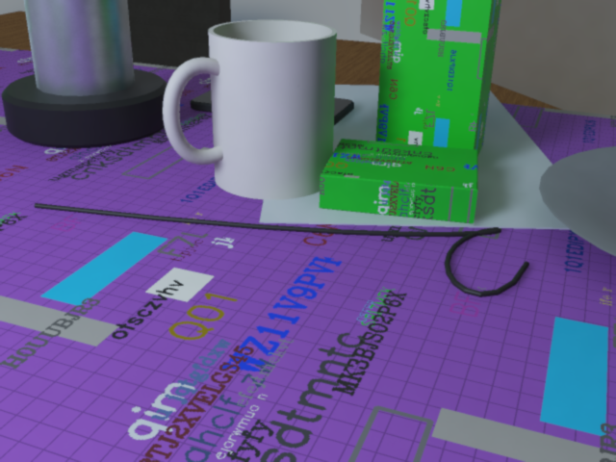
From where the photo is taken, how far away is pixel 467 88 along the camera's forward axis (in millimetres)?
487

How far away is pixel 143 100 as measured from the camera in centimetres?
56.1

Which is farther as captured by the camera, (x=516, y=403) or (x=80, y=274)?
(x=80, y=274)

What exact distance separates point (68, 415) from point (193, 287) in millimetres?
104

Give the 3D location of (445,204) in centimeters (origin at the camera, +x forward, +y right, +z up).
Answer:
(43.2, 8.3, 1.6)

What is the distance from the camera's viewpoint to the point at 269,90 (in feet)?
1.42

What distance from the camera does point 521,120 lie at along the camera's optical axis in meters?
0.64

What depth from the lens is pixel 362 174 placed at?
1.454 ft

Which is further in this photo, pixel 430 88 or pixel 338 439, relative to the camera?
pixel 430 88

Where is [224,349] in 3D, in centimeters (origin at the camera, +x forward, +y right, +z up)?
(31.3, -3.7, -5.2)

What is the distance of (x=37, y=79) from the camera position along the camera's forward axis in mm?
572

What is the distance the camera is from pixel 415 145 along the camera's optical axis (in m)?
0.49

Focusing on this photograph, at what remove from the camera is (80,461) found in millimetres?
251

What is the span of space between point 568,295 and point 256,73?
0.715 feet

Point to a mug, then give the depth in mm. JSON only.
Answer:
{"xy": [263, 107], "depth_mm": 437}

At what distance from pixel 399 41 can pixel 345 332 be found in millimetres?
245

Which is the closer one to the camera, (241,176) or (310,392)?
(310,392)

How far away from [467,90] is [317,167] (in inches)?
4.66
